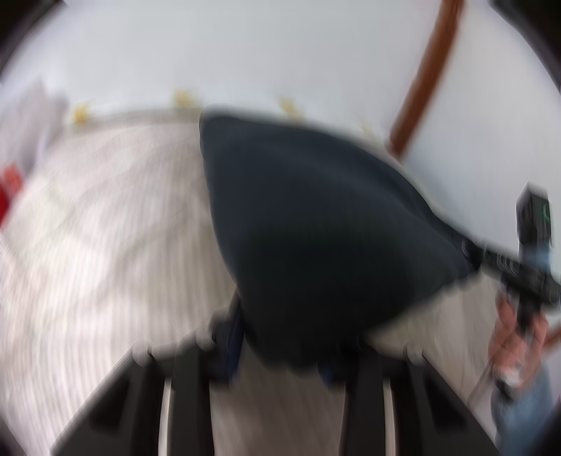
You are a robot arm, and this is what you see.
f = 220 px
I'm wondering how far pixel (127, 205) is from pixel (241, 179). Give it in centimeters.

The direct distance between pixel (241, 179) and pixel (127, 205) works out to 15.2 centimetres.

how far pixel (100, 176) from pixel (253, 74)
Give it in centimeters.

The vector from pixel (100, 176) to pixel (253, 74) has a length of 38.6 centimetres.

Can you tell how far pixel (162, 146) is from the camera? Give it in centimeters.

Pixel (162, 146) appears at a camera distance of 27.2 centimetres.

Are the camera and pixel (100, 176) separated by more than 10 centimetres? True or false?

true

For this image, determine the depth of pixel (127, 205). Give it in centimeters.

Seen from the camera, pixel (127, 205) lies at a depth of 18.4 centimetres.

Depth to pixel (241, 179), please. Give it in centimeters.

The range from the camera to pixel (241, 179) is 12.3 centimetres.

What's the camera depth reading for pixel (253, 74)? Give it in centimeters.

Along the camera's viewing axis, pixel (253, 74) is 37.8 centimetres out.

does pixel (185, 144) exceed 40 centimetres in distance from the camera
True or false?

false

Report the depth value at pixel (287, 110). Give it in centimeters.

In camera coordinates, pixel (287, 110) has a depth of 43.7 centimetres.

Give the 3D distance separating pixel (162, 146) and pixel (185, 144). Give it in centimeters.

Pixel (162, 146) and pixel (185, 144) sit about 3.8 centimetres from each other.

